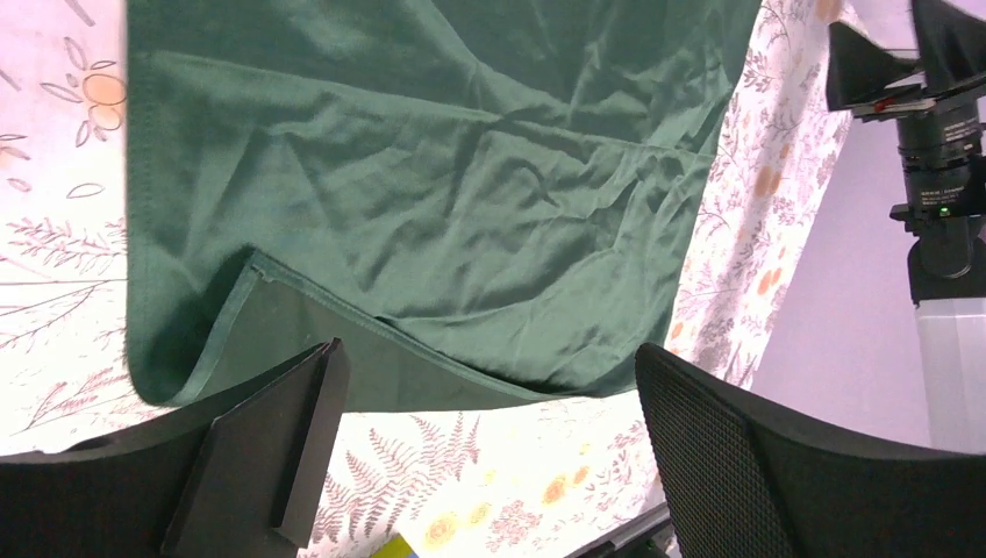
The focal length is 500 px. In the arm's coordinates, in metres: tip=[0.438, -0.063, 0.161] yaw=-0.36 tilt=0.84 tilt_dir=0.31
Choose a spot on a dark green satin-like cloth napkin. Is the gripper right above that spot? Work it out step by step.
Dark green satin-like cloth napkin: at (419, 163)
Where the gripper would land: (299, 238)
Gap right in the picture ≈ 0.072 m
Gap up in the picture ≈ 0.030 m
Picture right, in the arm's axes = (cos(yaw), sin(yaw)) = (cos(-0.36), sin(-0.36)) = (0.936, -0.352)
Picture up, in the arm's axes = (-sin(yaw), cos(yaw)) = (0.352, 0.936)
Move = gap right × picture right + gap up × picture up = 0.072 × (0.936, -0.352) + 0.030 × (0.352, 0.936) = (0.078, 0.003) m
Target = tip + move = (0.438, -0.063) + (0.078, 0.003) = (0.516, -0.060) m
Length of the move = √(0.078² + 0.003²) = 0.078 m
Lined up (within 0.02 m)? 0.078 ≥ 0.02, so no
